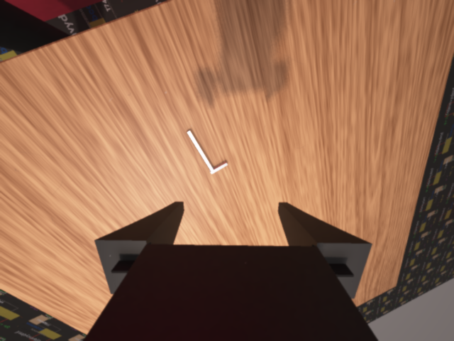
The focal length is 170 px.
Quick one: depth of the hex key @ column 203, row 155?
~264 mm
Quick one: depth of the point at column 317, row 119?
~294 mm
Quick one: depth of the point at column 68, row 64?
~191 mm
